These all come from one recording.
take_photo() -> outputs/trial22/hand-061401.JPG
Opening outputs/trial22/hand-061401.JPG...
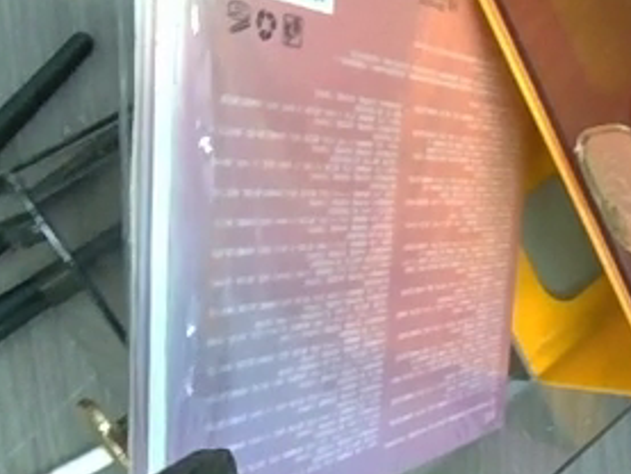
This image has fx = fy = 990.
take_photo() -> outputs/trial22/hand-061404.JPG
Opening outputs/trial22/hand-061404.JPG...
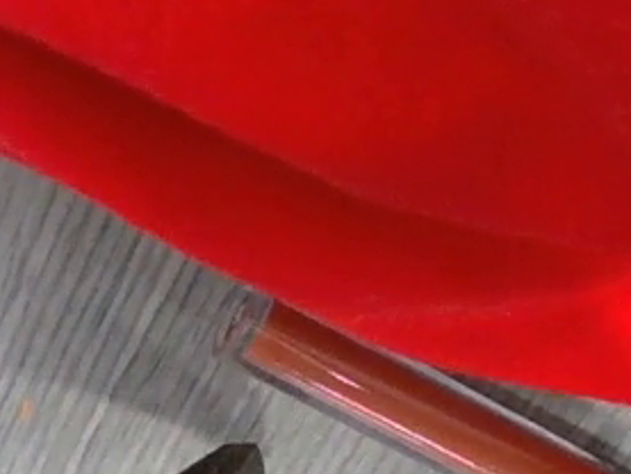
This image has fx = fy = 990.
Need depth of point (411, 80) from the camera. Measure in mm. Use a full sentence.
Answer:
From where the picture was taken, point (411, 80) is about 80 mm away.
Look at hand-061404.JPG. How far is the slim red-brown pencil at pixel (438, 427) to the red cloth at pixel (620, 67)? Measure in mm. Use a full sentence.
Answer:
The vector from the slim red-brown pencil at pixel (438, 427) to the red cloth at pixel (620, 67) has a length of 84 mm.
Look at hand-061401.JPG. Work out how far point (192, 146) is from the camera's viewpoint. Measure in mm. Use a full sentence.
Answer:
From where the picture was taken, point (192, 146) is about 204 mm away.
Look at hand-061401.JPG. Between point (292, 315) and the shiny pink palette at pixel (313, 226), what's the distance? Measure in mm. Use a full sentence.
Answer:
The Euclidean distance from point (292, 315) to the shiny pink palette at pixel (313, 226) measures 21 mm.
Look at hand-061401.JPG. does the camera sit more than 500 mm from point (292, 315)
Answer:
No
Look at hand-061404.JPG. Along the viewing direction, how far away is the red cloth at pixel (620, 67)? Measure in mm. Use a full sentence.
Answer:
The red cloth at pixel (620, 67) lies at roughly 69 mm from the camera.
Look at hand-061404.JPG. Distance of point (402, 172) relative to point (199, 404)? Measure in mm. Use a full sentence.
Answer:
Between point (199, 404) and point (402, 172), the distance is 78 mm.
